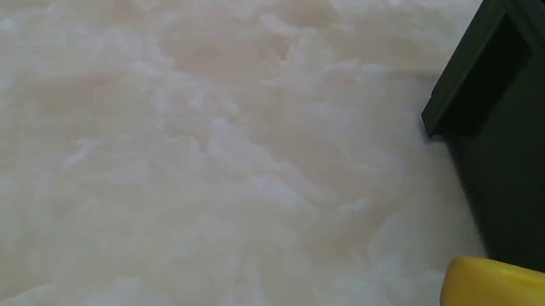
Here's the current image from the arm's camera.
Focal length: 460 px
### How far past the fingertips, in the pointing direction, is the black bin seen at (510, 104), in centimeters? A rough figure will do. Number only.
8

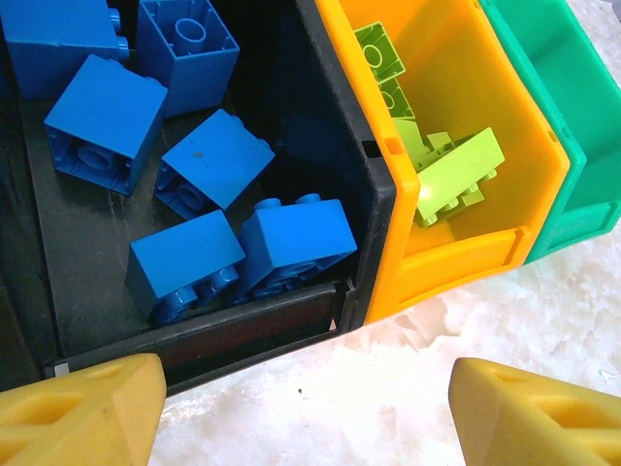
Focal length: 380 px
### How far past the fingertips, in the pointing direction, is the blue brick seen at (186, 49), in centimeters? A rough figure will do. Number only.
11

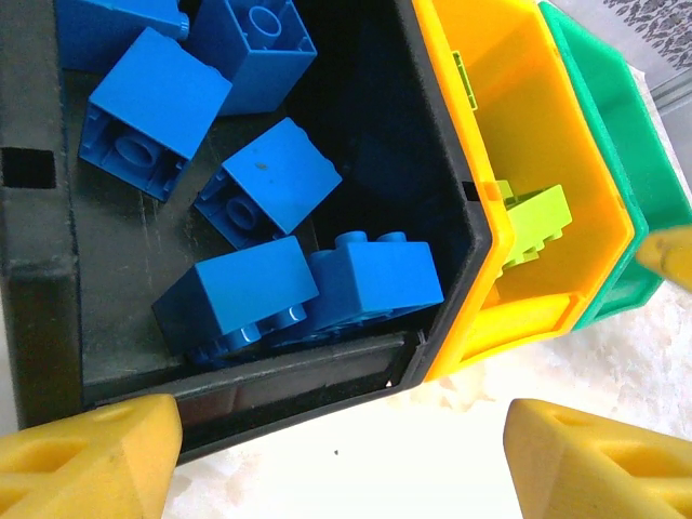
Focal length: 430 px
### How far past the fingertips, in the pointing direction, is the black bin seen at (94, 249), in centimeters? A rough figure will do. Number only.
6

